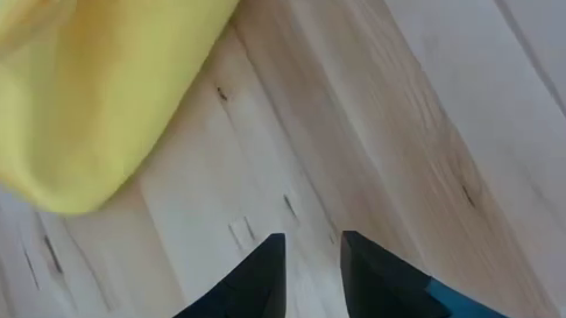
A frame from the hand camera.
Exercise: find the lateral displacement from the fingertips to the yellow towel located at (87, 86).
Looks like 115 millimetres to the left.
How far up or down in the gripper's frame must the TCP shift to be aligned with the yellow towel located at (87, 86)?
It's 35 millimetres up in the gripper's frame.
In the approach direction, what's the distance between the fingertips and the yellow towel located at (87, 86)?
Roughly 117 millimetres.
